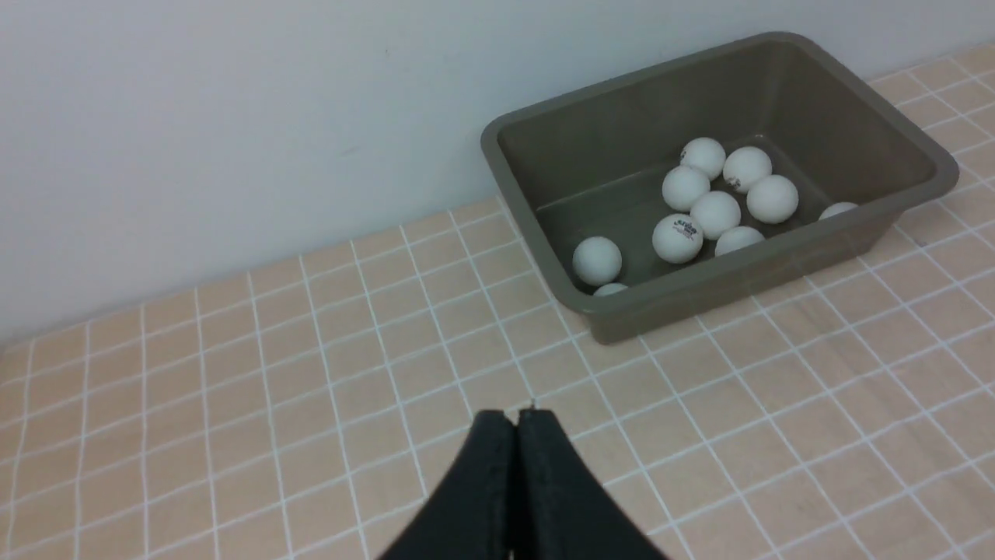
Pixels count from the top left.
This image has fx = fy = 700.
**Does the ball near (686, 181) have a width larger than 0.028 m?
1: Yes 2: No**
1

